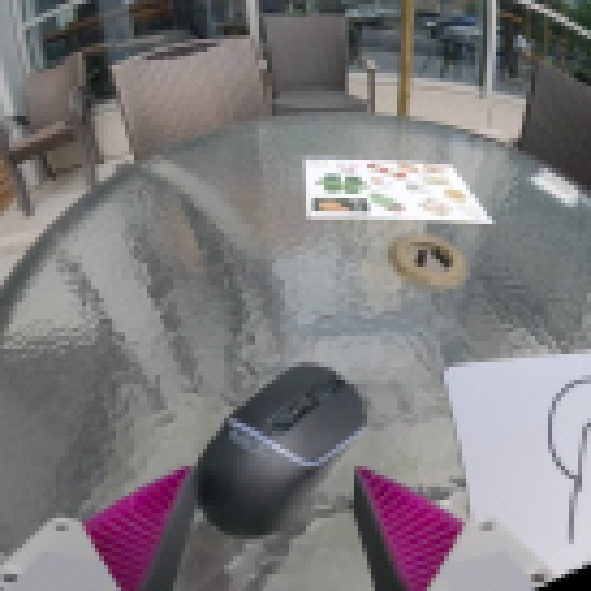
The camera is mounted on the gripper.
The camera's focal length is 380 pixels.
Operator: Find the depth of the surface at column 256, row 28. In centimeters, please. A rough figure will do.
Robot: 204 centimeters.
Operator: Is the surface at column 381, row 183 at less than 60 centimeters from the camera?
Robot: Yes.
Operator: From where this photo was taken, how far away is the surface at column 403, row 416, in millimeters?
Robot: 231 millimeters.
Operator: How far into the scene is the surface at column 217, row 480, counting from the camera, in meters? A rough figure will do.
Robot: 0.17 meters.
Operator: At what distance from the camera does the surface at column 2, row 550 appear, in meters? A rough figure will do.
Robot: 0.15 meters.
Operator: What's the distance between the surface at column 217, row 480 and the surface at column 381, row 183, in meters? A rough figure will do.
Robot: 0.39 meters.
